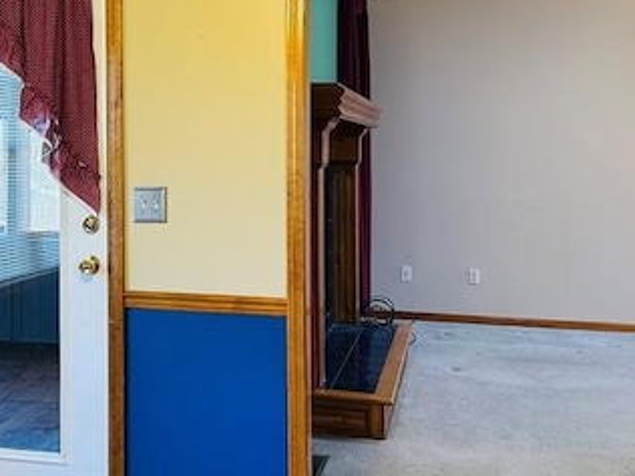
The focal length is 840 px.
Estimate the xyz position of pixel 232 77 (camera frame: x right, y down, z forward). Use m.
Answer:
(-0.28, -0.53, 2.70)

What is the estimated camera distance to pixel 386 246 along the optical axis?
653cm

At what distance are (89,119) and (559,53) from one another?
14.2ft

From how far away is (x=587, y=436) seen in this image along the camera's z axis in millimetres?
4192

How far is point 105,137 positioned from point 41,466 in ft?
3.88

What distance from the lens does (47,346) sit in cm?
290

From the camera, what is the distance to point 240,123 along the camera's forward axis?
272 cm

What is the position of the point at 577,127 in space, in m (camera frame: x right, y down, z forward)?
(1.83, -0.80, 6.24)

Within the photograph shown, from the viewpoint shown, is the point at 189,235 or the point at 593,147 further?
the point at 593,147

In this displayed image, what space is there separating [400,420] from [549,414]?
0.78 metres

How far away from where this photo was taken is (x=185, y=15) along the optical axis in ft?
8.87

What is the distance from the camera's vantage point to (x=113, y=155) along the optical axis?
2763 mm

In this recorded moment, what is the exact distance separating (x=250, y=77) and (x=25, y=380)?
1345 millimetres

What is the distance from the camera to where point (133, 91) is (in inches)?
108

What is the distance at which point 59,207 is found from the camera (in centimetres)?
283

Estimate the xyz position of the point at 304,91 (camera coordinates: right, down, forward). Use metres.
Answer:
(-0.04, -0.47, 2.70)

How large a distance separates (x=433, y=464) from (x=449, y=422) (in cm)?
59

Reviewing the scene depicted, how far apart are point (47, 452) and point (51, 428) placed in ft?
0.28

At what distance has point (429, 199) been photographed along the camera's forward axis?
253 inches

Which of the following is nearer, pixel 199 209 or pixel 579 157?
pixel 199 209

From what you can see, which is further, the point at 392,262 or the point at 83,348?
the point at 392,262
